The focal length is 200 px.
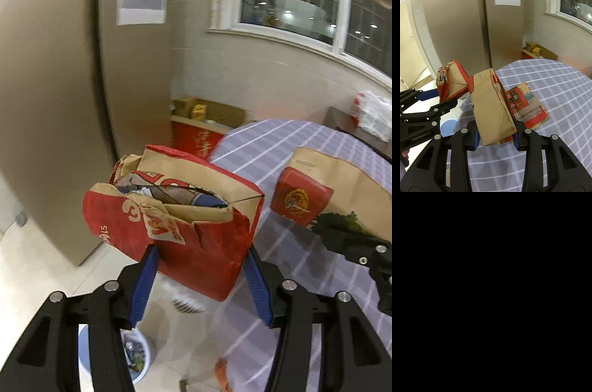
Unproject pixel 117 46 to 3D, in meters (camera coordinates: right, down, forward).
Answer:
(-0.288, -0.543, 0.517)

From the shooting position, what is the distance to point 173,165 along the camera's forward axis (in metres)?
0.128

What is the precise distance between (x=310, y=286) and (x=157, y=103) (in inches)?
38.60

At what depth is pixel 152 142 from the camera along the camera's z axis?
100.9 centimetres

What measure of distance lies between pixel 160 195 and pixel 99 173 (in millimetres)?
760

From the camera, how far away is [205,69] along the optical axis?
1119 mm

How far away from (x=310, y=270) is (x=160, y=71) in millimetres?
969

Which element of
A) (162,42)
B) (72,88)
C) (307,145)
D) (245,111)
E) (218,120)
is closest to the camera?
(307,145)

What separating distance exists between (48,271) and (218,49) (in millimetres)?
1630

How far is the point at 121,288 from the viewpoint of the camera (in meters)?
0.072

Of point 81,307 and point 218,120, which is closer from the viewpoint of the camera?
point 81,307

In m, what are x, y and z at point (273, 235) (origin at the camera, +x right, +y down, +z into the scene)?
(0.080, 0.040, 0.188)

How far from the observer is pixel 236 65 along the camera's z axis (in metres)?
1.013

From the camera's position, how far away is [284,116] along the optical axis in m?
1.079

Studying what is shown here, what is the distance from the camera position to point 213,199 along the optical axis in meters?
0.098

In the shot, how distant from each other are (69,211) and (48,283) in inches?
18.59

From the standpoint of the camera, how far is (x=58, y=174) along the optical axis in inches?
21.95

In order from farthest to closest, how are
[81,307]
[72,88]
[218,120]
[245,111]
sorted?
[218,120], [245,111], [72,88], [81,307]

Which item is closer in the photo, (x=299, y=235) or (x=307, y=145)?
(x=299, y=235)

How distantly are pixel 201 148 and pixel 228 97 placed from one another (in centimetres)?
39.9

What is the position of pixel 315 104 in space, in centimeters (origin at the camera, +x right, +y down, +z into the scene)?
(70.7, -54.9, 91.7)

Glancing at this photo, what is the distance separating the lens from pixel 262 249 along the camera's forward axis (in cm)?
17.6

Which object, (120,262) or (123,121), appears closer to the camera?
(123,121)
